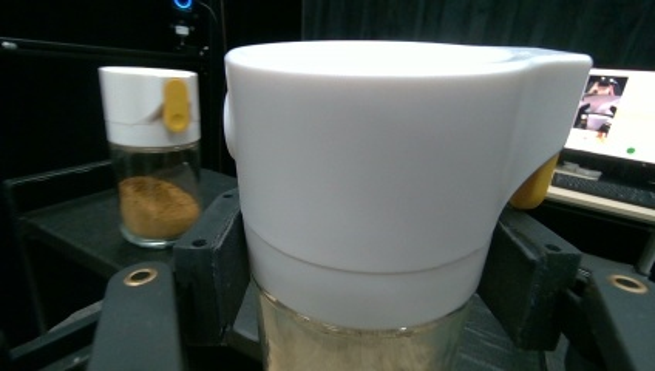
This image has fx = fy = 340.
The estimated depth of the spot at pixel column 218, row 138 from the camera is 141.5 cm.
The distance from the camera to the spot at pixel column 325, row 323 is 6.9 cm.
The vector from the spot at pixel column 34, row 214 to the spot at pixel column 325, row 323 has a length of 31.9 cm.
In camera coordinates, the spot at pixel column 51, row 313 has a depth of 30.5 cm.
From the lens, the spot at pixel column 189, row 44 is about 123.0 cm away.
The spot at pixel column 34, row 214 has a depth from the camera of 27.7 cm.
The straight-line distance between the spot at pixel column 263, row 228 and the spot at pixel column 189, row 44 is 136.9 cm.
